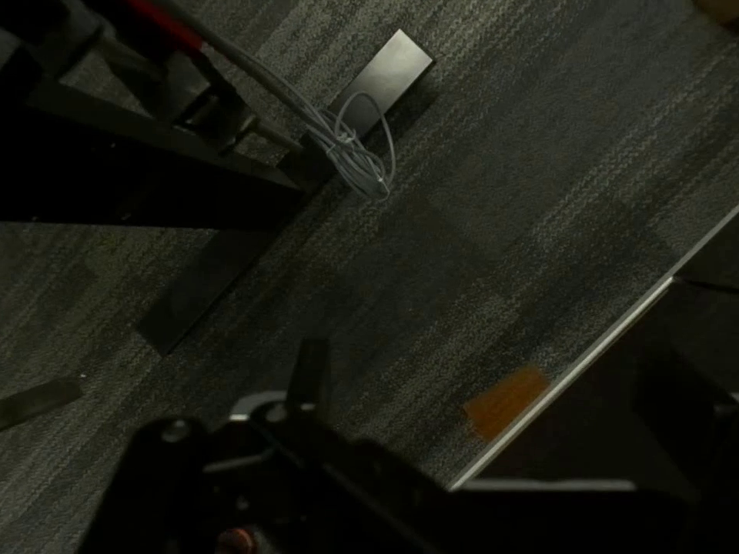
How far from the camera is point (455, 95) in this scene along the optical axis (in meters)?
0.846

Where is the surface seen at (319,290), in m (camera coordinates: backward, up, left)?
(-0.908, -0.022, 0.080)

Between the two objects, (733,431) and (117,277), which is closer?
(733,431)

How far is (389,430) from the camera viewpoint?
0.913m

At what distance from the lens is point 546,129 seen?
0.831 meters

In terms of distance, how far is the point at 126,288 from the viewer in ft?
3.160

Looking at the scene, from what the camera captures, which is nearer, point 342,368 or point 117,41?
point 117,41

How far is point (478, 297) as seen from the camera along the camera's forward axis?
87.2 cm

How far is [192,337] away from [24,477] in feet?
1.392

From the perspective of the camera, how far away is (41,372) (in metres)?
1.005

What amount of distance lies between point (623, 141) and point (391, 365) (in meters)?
0.483

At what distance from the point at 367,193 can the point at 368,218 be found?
13.04 inches

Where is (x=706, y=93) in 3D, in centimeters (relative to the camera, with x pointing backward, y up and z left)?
(-79.4, 25.9, -47.6)

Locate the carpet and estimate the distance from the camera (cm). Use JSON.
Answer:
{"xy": [536, 155], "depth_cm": 83.7}

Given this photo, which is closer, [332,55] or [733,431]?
[733,431]

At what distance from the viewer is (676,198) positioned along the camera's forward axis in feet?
2.673

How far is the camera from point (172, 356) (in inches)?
37.81

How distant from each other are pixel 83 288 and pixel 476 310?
0.665 m
